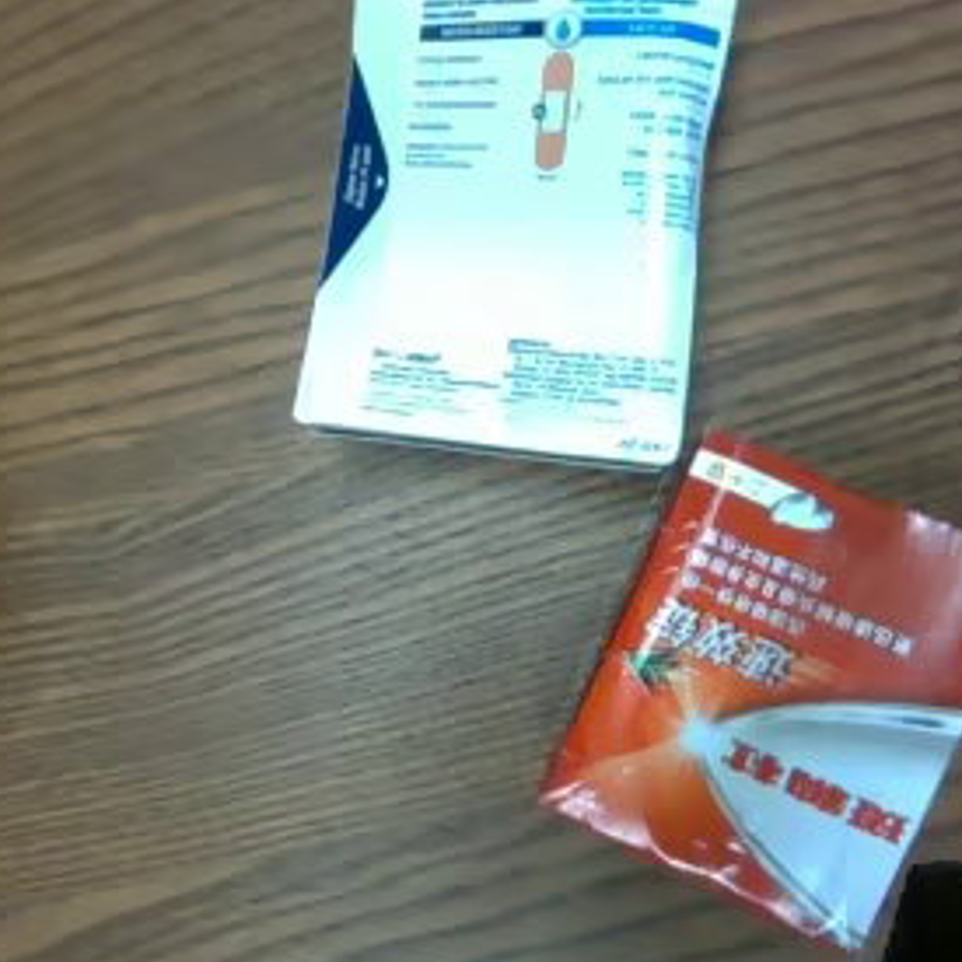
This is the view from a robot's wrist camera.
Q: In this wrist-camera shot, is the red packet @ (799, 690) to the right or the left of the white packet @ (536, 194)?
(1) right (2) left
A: (1)
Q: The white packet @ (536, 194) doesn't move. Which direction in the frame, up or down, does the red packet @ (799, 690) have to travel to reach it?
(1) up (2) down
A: (1)
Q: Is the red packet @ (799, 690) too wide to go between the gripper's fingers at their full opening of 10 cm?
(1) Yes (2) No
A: (2)
